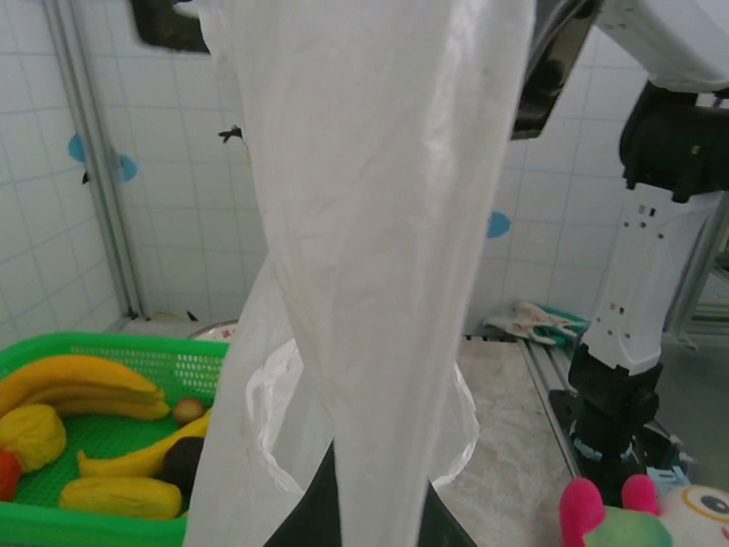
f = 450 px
Checking: how far is pixel x=707, y=157 from my camera right now? Report lengths in mm. Use a full sentence. The camera's distance to pixel x=707, y=157 comes out to 353 mm.
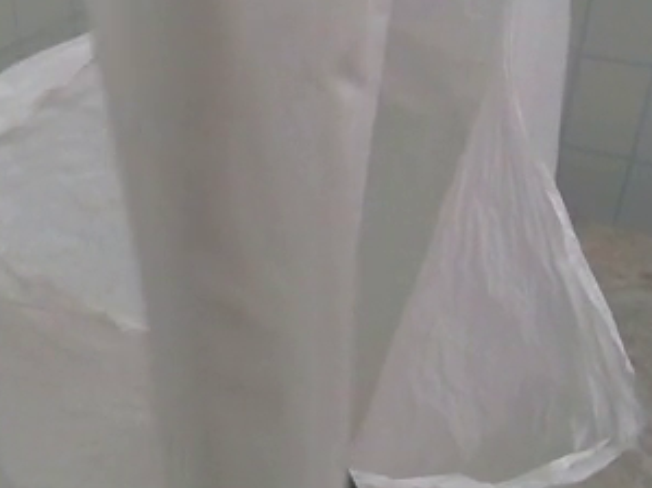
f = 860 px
Checking: how far is pixel x=637, y=301 from my camera right now? Report lengths in mm. Use a full sentence. The camera's distance to pixel x=637, y=301 comes out to 644 mm.
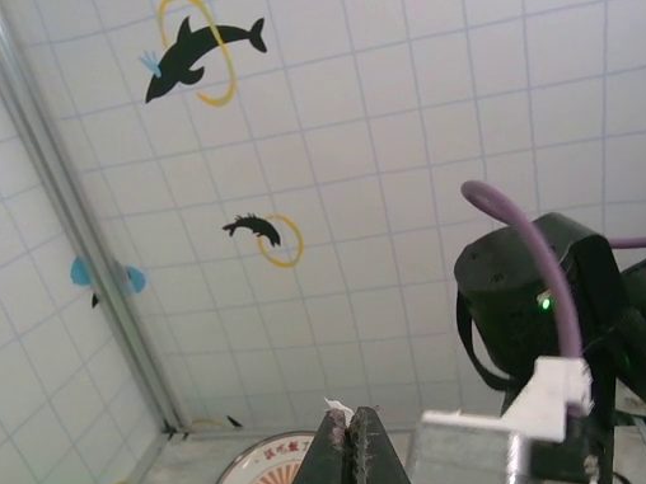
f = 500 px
Checking: how far is pixel x=402, y=17 from my camera right now? Report lengths in mm. Use a full sentence. The camera's distance to pixel x=402, y=17 comes out to 570 mm.
